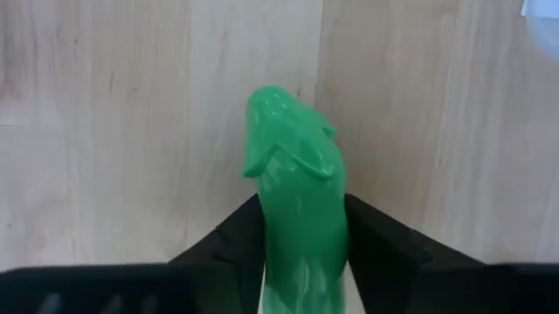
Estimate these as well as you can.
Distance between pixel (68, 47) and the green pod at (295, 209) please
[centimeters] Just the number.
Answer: 9.9
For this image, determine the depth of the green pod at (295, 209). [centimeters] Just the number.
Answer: 8.4
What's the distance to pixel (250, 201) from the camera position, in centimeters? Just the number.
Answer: 9.7
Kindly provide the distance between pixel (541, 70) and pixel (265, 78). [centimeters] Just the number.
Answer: 10.1
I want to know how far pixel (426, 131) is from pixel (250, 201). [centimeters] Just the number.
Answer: 7.1
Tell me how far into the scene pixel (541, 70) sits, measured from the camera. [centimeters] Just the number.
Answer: 10.2
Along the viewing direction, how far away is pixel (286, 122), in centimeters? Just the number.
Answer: 8.6
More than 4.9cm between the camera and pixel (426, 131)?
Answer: Yep.
